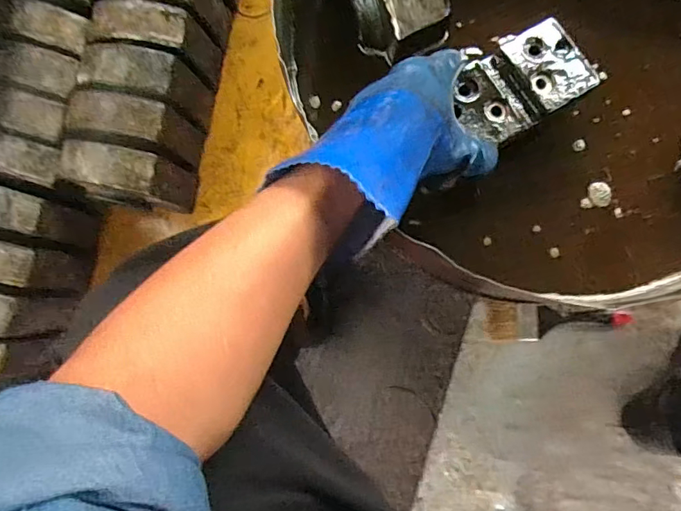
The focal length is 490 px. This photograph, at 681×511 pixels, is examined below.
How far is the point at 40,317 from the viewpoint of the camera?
0.808 metres

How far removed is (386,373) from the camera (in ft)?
2.694

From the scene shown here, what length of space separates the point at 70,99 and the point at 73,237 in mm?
233

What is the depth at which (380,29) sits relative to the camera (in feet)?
1.612

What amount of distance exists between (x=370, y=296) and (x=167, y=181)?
38.2cm

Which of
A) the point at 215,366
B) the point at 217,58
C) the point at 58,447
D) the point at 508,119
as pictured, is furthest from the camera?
the point at 217,58

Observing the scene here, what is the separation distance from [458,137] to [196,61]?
61.6cm

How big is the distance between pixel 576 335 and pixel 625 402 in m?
0.127

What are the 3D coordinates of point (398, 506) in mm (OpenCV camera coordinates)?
(93, 403, 790)

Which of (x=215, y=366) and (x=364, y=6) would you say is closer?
(x=215, y=366)

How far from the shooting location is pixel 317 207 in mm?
298

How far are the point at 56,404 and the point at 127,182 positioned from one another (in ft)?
1.888

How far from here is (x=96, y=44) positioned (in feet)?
2.516

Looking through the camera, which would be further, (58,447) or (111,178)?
(111,178)

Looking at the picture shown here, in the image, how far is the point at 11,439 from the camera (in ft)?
0.657

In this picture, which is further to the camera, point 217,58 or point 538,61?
point 217,58

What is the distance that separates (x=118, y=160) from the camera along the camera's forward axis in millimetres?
732

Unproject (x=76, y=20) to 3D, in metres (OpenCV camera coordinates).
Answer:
(-0.416, -0.371, 0.775)

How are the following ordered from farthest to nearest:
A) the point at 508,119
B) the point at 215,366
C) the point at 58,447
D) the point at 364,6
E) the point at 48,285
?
the point at 48,285 > the point at 364,6 > the point at 508,119 > the point at 215,366 > the point at 58,447

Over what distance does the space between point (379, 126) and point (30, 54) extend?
73.8 cm

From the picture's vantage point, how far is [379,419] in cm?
81.5

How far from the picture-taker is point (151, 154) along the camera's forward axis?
0.744 m

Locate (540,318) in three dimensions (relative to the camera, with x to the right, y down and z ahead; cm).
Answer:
(30.5, 9.5, 75.2)
